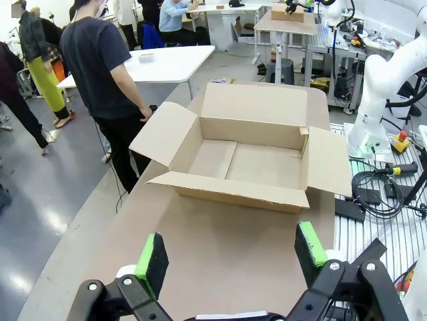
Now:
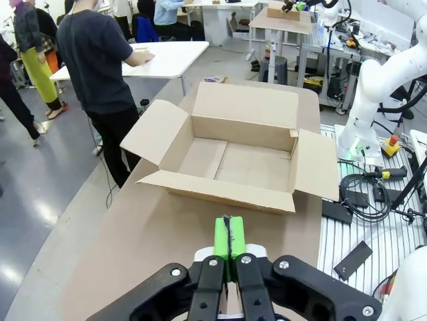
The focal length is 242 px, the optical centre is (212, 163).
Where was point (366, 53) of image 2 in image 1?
[371, 52]
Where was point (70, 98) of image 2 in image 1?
[78, 107]
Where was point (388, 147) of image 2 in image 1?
[398, 143]
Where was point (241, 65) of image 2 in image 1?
[248, 69]
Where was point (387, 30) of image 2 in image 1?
[391, 27]
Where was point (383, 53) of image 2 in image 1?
[388, 50]
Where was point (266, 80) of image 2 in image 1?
[273, 82]
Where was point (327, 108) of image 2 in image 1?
[334, 109]
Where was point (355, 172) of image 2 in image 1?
[366, 170]
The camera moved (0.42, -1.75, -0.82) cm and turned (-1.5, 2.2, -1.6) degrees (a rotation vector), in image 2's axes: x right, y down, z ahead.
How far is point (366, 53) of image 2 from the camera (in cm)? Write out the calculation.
Match in image 1: (371, 52)
Lens distortion: too large to triangulate
Depth by eye ≈ 181.6 cm
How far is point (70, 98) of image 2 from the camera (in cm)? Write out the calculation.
Match in image 1: (78, 107)
Lens distortion: too large to triangulate
Depth by eye ≈ 303.9 cm
